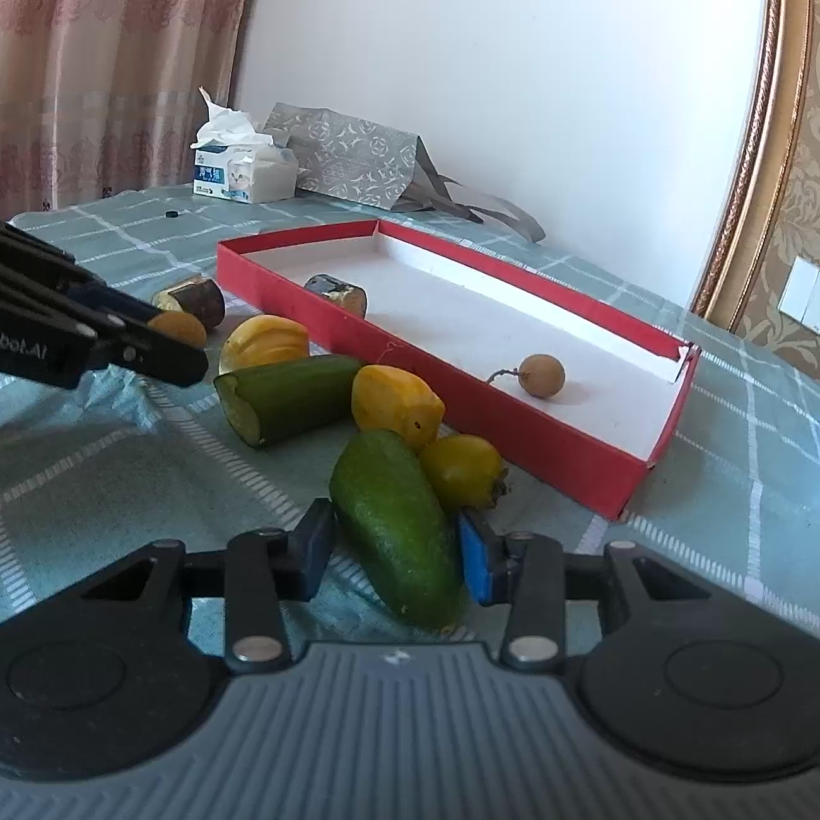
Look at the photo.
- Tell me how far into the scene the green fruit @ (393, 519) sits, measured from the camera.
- Around 12.6 cm
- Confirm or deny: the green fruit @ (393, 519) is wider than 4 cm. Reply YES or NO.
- NO
